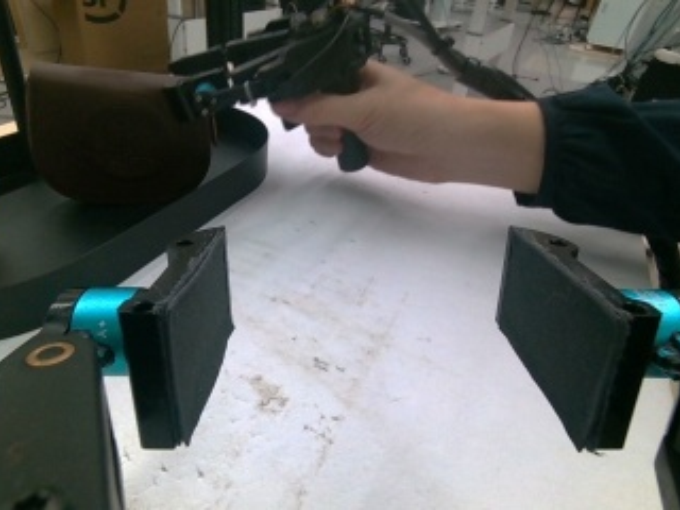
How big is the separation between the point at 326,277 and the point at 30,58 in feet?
9.077

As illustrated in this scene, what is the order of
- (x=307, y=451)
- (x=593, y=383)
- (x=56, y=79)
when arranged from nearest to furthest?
(x=593, y=383) < (x=307, y=451) < (x=56, y=79)

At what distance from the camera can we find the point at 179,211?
0.279 meters

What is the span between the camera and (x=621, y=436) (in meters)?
0.078

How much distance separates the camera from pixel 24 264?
0.256 m

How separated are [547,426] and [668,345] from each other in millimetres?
151

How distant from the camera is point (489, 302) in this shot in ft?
0.915

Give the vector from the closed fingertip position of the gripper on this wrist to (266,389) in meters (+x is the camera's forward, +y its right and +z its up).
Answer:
(0.096, -0.039, -0.054)

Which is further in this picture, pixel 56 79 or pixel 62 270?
pixel 56 79

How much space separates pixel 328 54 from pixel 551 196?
0.579 feet

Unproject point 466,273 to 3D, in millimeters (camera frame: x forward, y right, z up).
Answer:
(300, 81, -12)

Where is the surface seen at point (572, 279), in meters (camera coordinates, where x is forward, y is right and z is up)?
(0.084, 0.042, -0.004)

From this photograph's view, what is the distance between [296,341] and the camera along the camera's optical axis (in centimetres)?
23.5

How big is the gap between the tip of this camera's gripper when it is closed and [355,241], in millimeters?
202

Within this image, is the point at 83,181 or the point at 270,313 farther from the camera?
the point at 83,181

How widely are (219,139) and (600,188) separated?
30.7cm

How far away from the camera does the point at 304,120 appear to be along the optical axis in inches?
12.28

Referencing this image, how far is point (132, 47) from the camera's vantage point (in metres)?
2.305

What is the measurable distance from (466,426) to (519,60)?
362.5 centimetres

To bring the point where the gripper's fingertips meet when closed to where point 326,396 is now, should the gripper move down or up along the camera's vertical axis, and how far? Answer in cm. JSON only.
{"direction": "down", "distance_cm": 5.7}

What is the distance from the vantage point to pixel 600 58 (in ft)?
12.651

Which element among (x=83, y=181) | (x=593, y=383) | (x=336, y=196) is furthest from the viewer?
(x=336, y=196)

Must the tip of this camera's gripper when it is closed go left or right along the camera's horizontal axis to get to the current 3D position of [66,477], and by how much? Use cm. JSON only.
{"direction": "left", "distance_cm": 3.5}

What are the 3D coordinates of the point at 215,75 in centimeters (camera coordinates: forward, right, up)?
(28.2, -7.7, 11.1)

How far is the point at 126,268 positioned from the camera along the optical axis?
0.831ft

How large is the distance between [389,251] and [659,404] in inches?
6.51

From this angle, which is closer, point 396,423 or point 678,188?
point 396,423
